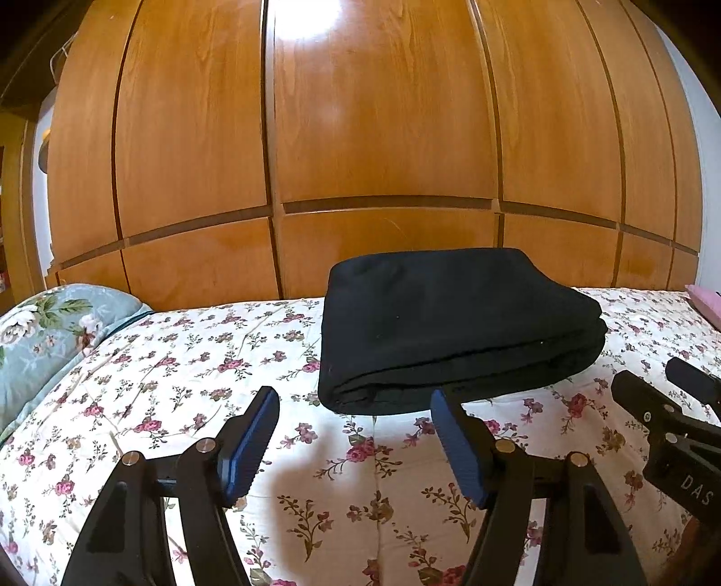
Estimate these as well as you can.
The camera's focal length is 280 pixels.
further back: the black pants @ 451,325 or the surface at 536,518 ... the black pants @ 451,325
